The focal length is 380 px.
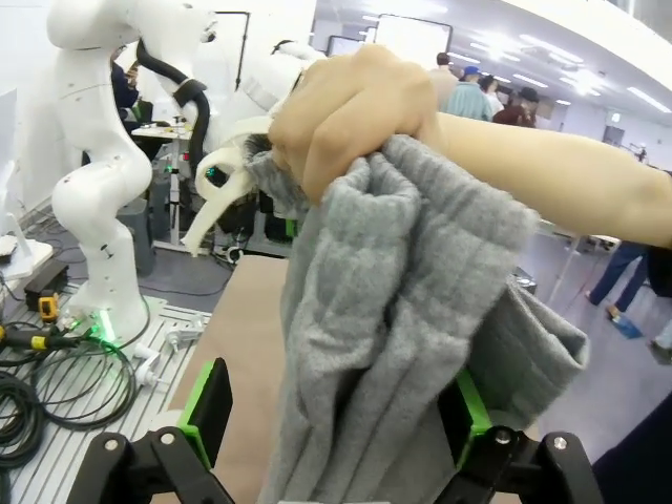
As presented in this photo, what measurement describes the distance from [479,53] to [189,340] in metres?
5.971

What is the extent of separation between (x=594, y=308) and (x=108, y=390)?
3.456 meters

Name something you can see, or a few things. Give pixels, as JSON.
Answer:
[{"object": "pants", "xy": [389, 316]}]

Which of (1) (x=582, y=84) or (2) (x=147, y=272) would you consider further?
(1) (x=582, y=84)

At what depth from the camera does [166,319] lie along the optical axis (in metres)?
0.823

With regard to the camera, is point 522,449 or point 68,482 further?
point 68,482

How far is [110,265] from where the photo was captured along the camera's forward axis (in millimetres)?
656

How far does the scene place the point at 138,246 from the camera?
2077 millimetres

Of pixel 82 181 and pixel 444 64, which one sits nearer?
pixel 82 181

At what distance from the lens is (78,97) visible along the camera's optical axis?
1.754 feet

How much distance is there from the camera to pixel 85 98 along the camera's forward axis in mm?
543

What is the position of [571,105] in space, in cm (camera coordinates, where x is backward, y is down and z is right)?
(-495.5, -255.0, 382.7)

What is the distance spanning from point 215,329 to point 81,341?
332 mm

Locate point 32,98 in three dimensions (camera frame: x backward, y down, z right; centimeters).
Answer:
(-204.6, -127.0, -234.4)

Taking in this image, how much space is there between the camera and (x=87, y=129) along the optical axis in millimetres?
578

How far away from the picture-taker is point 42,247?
0.835 m

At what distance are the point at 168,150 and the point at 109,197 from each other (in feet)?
6.738

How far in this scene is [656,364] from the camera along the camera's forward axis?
6.951 ft
